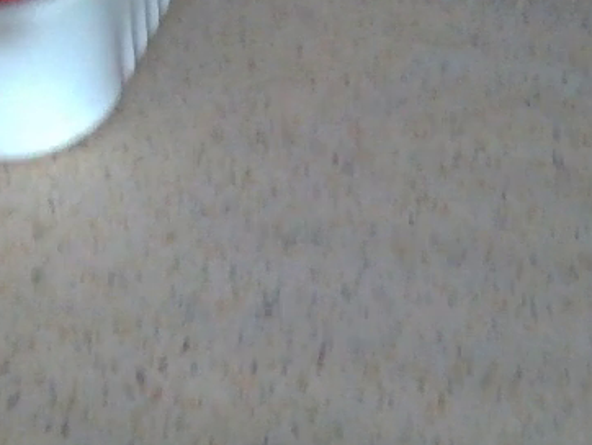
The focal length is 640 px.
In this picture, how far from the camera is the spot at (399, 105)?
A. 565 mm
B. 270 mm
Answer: B
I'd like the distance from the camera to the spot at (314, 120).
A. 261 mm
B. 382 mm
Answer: A
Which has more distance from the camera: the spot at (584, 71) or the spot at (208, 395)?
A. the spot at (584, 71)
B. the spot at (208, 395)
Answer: A
